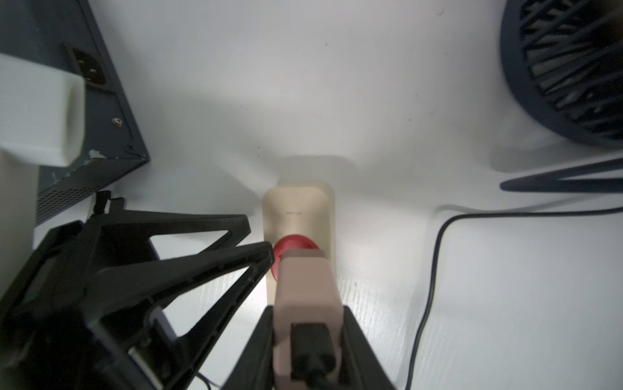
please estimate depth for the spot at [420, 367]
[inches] The spot at [420, 367] sits about 6.4 in away.
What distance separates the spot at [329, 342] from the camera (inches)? Looks like 2.7 in.
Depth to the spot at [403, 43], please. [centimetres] Roughly 14.4 cm.
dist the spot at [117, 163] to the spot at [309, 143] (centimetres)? About 15.3 cm.
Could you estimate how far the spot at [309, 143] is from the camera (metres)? It's roughly 0.163 m from the lens.
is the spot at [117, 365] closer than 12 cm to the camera yes
